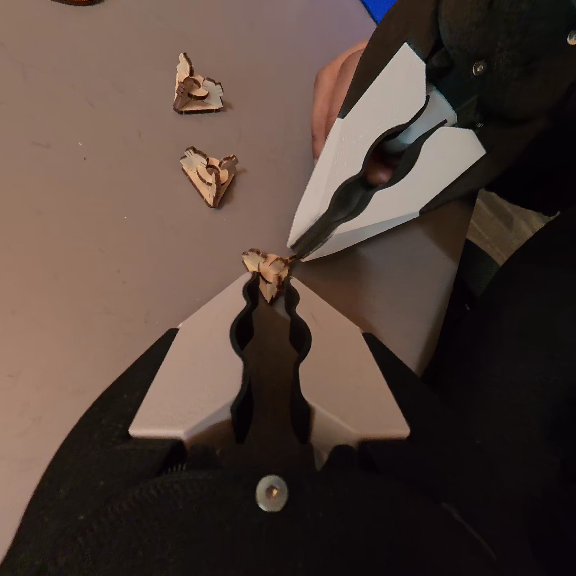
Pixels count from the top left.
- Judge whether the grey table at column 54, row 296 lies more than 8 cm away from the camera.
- yes
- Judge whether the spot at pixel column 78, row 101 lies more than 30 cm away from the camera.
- no
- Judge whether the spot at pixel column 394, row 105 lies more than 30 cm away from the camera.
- no
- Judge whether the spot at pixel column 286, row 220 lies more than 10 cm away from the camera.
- yes
